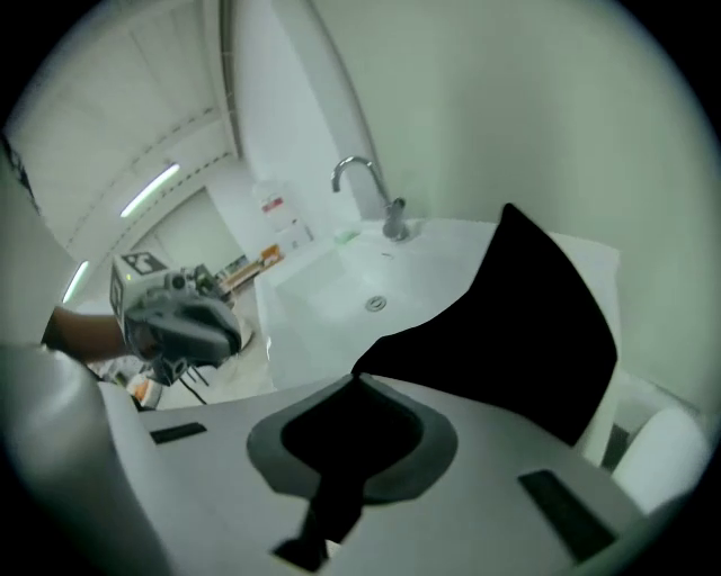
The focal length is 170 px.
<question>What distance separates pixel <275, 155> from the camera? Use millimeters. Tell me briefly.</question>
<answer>I'd say 1048 millimeters.</answer>
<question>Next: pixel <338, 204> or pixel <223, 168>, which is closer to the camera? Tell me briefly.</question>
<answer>Pretty sure it's pixel <338, 204>.</answer>
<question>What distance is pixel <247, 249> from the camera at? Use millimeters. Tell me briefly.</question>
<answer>About 3214 millimeters.</answer>
